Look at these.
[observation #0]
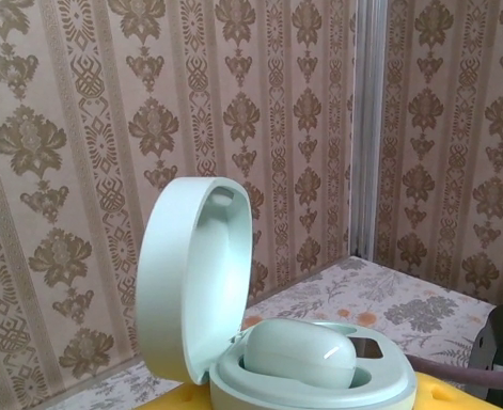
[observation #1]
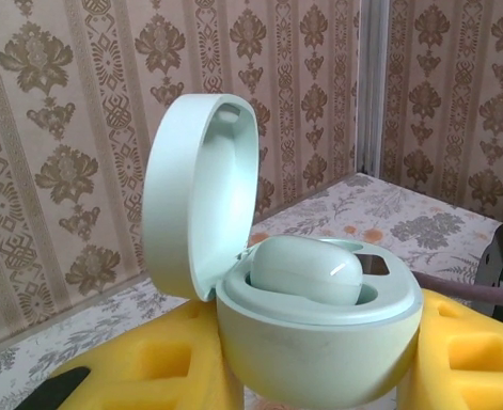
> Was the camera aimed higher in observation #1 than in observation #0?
no
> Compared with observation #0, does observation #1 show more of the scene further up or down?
down
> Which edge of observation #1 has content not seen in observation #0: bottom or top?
bottom
